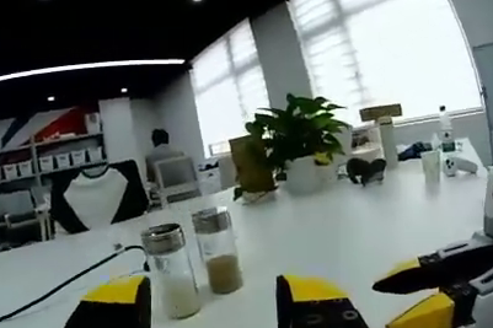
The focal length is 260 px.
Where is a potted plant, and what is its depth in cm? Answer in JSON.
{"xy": [299, 135], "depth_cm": 88.6}
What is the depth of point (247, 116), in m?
3.476
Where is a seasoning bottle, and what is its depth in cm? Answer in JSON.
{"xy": [212, 221], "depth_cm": 34.3}
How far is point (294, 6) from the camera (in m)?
2.446
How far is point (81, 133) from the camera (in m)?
4.596
